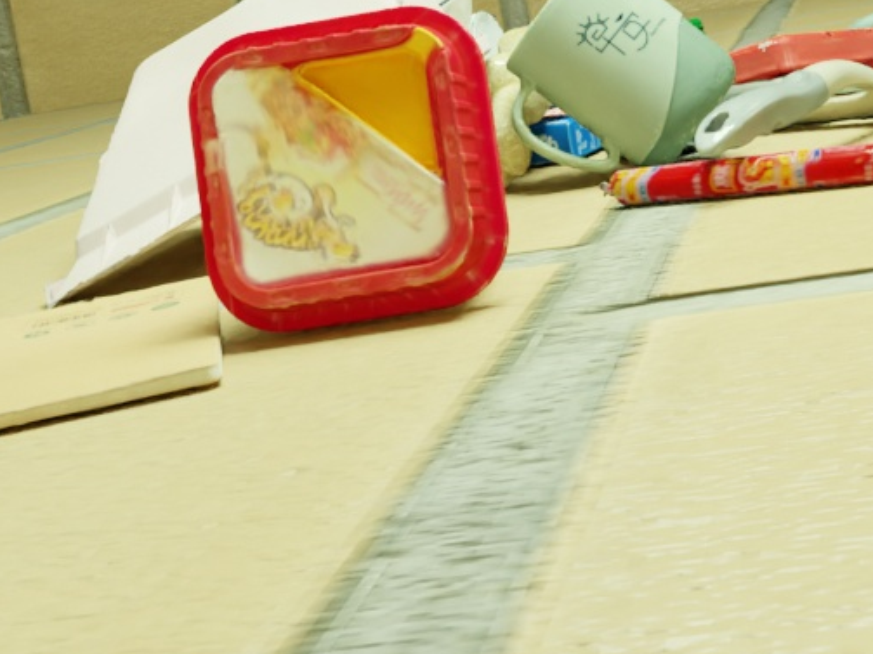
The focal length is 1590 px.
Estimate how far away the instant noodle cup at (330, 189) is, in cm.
64.6
